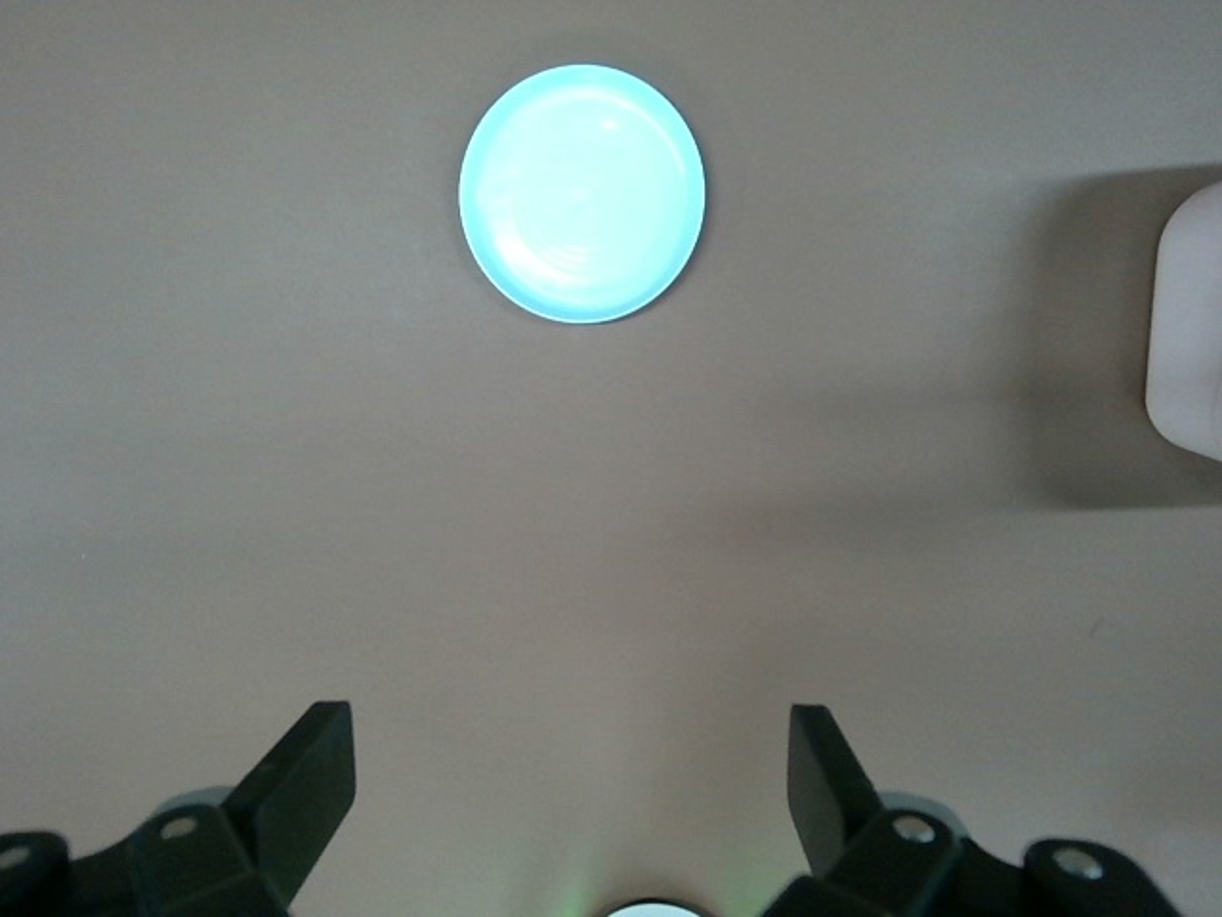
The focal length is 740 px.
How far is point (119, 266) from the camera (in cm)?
60.3
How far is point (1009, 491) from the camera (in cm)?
59.4
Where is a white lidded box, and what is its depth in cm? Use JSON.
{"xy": [1188, 323], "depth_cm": 50.5}
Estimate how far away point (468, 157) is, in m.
0.552
